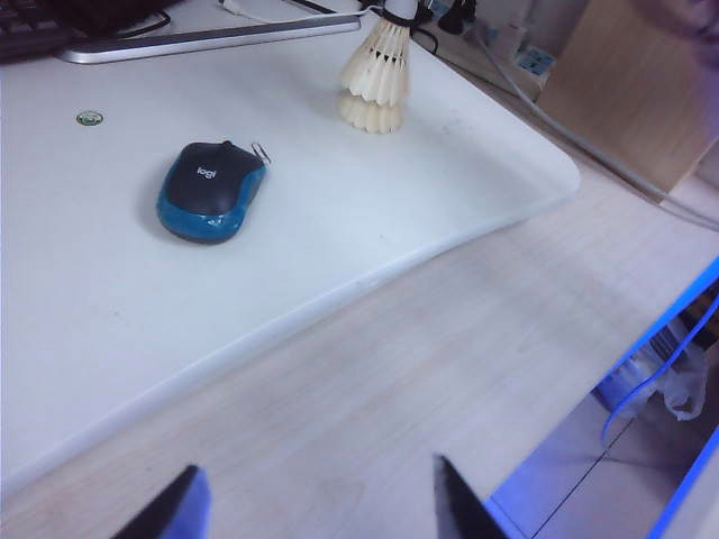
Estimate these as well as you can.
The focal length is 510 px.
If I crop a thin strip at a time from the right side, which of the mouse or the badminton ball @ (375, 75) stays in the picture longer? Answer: the mouse
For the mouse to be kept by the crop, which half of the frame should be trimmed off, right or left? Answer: right
